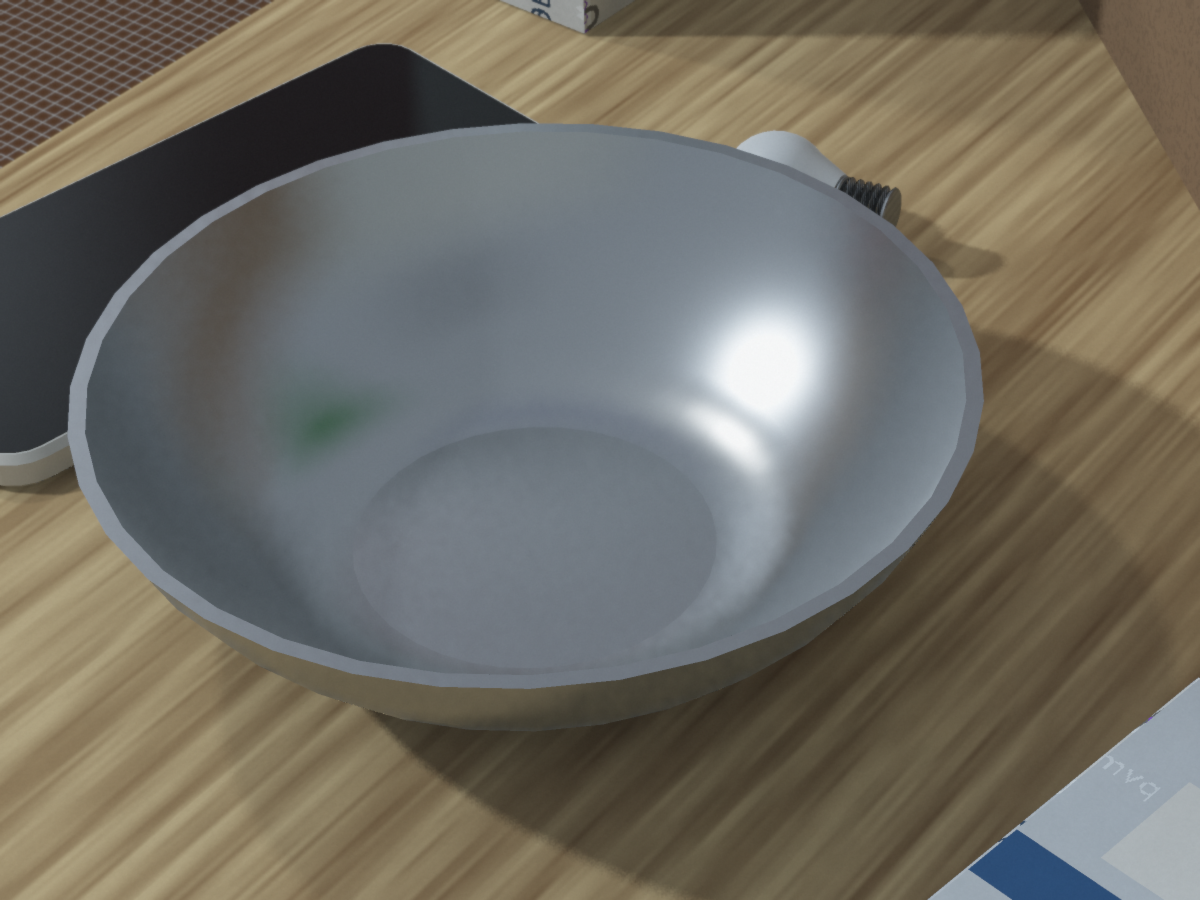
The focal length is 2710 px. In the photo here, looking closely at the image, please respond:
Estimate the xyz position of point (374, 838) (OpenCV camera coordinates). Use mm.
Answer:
(-37, 65, 450)

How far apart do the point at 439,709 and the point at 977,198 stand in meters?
0.220

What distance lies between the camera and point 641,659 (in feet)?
1.560

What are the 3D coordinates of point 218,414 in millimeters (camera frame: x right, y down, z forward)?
(-71, -7, 506)

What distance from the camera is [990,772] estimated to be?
1.504ft

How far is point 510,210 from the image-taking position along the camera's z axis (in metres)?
0.538

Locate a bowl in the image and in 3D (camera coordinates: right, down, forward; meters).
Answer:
[526,420], at (-0.014, -0.006, 0.528)

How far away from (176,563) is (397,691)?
0.063 metres

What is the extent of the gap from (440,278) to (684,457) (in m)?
0.062

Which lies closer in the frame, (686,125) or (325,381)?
(325,381)

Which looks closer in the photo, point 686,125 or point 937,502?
point 937,502

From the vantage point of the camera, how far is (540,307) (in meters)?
0.538

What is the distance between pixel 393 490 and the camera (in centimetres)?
51.3

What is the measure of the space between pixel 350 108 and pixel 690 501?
15.2 centimetres

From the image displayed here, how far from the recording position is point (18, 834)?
0.453 m

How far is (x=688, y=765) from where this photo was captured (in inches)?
18.17

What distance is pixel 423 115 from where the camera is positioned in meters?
0.607

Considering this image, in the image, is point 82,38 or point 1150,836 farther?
point 82,38
